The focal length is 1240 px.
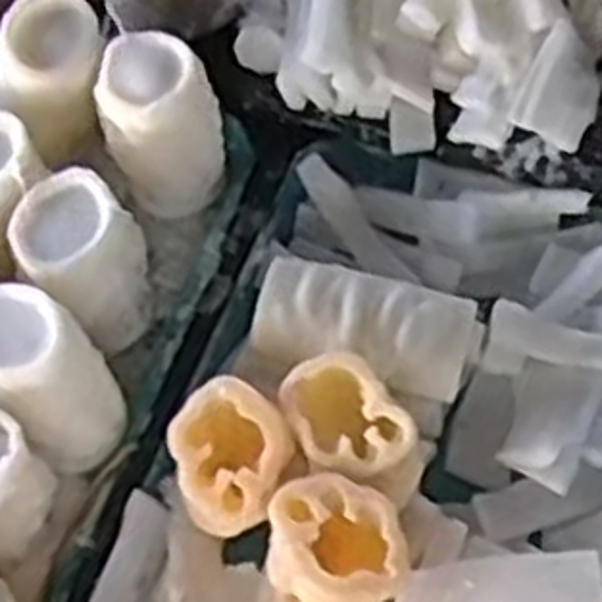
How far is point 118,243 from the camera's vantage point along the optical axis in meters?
0.70

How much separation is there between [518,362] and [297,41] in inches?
9.35

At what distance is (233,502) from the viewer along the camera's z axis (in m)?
0.61

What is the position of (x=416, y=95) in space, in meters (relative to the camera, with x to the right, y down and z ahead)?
(0.071, -0.125, 0.760)

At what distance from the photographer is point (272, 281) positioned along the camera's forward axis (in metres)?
0.69

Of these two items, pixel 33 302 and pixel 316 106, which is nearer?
pixel 33 302

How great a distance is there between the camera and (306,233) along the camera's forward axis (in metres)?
0.78

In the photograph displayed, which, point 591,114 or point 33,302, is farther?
point 591,114

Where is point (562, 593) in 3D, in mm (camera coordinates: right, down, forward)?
(137, 153, 635)

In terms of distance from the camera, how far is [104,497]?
0.70m

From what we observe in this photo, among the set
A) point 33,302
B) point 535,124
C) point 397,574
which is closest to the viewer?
point 397,574

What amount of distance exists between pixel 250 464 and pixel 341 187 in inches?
8.96

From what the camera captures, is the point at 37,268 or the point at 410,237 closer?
the point at 37,268

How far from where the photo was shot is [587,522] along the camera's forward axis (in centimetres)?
66.0

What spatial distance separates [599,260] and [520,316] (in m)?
0.07

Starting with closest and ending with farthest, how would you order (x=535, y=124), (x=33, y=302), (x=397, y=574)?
(x=397, y=574)
(x=33, y=302)
(x=535, y=124)

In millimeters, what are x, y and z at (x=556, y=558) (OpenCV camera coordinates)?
(135, 136, 641)

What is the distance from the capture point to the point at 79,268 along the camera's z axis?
67.9cm

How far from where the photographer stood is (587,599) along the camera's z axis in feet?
2.08

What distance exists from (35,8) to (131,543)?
0.32 meters

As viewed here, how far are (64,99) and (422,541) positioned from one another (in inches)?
13.03

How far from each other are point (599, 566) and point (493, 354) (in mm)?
140

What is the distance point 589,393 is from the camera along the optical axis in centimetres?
69.6
